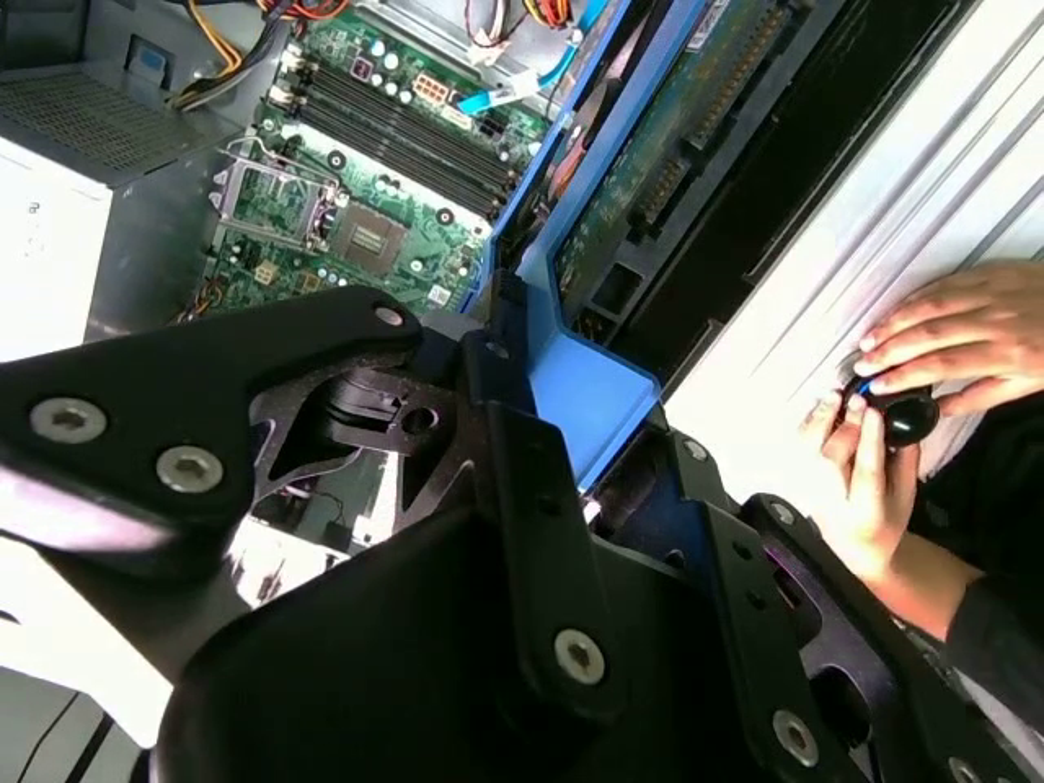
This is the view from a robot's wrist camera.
Do you know how wide the processor chip seen at (x=367, y=240) is? (Unit: meters) Leave out the unit.
0.042

Guess how far the processor chip seen at (x=367, y=240) is from the lens. (Unit: meters) Leave out the unit.
0.426

